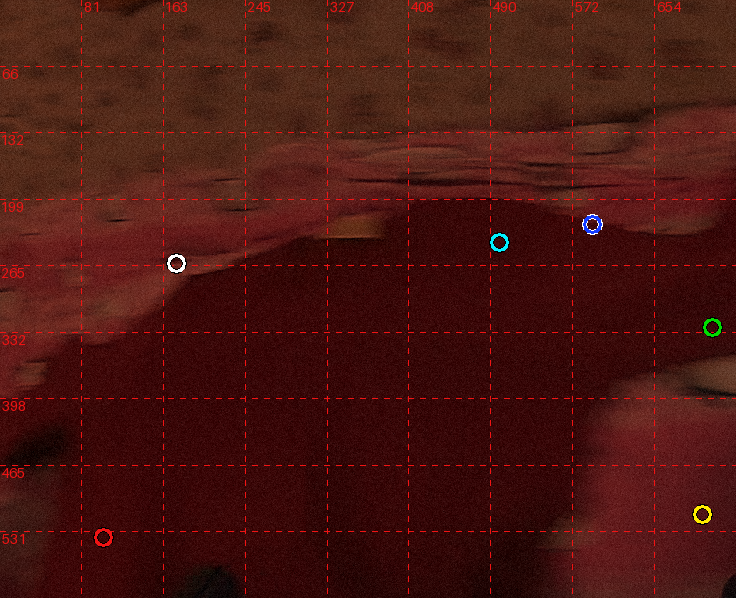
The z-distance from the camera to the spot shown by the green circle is 24.4 cm.
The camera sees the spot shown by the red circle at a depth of 30.5 cm.
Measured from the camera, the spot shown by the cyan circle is 38.0 cm away.
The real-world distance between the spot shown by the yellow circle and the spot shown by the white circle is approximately 53.4 cm.
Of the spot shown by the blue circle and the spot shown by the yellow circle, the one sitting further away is the spot shown by the blue circle.
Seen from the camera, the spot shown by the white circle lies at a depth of 58.7 cm.
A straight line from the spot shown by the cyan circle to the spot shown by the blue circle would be 6.4 cm long.
